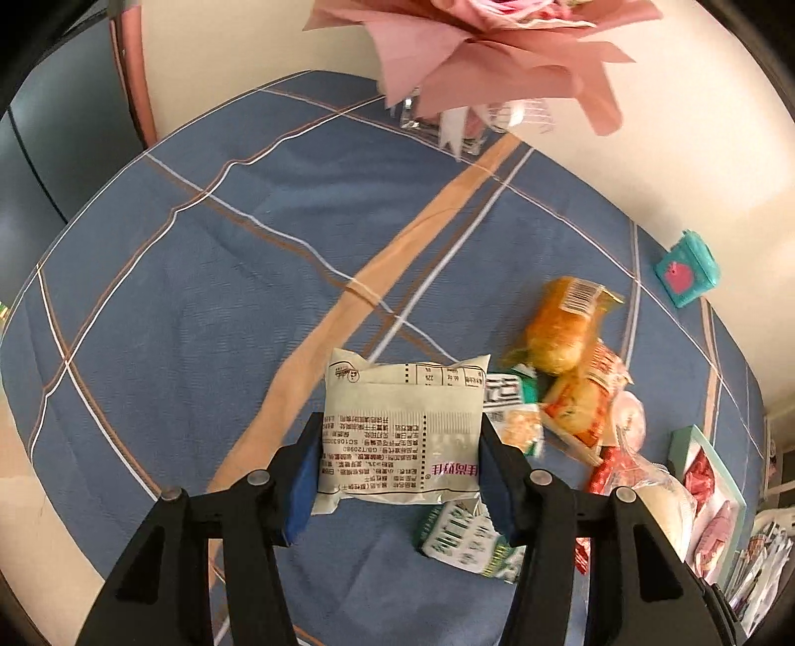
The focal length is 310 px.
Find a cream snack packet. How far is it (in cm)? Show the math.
Pixel: (401, 427)
Endpoints: (322, 431), (478, 437)
Span in pixels = √((478 − 322)² + (437 − 431)²) = 156 px
True span ≈ 5.3 cm
Distance from the camera = focal length × true span ÷ span in pixels = 310 × 5.3 ÷ 156 = 10.5 cm
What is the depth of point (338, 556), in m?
0.14
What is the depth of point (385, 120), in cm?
33.4
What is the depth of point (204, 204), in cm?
22.8
